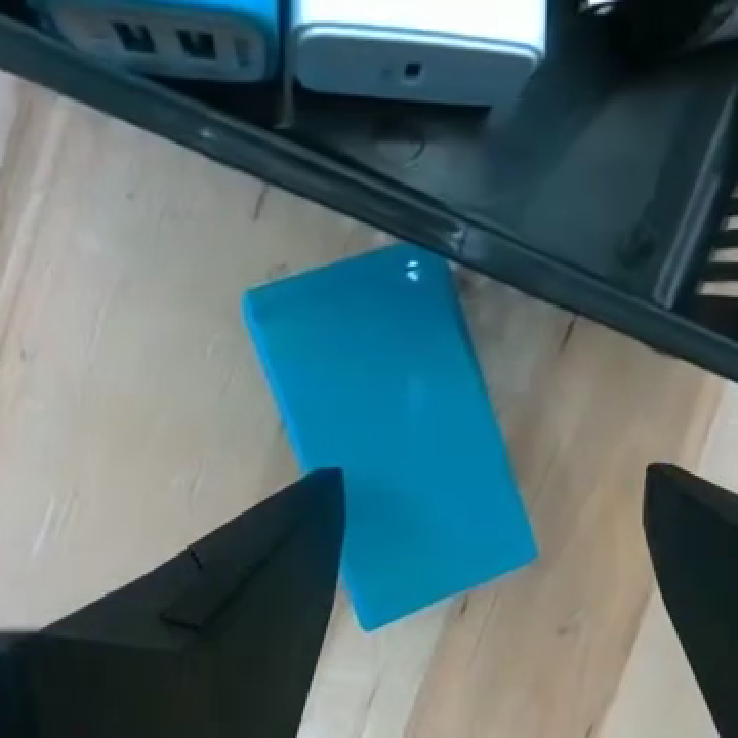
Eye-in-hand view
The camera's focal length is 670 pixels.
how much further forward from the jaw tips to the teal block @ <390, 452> 0.006 m.
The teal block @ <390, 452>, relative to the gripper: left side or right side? Left.
